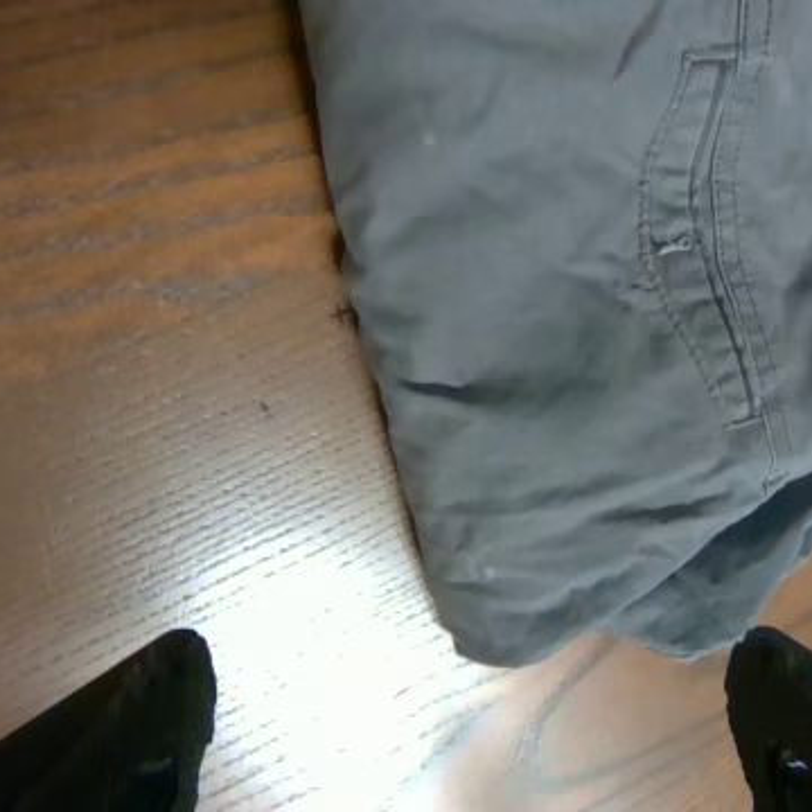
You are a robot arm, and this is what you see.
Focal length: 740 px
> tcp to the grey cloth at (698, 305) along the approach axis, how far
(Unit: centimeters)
19.0 centimeters
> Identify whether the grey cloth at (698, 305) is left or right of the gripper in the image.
Right
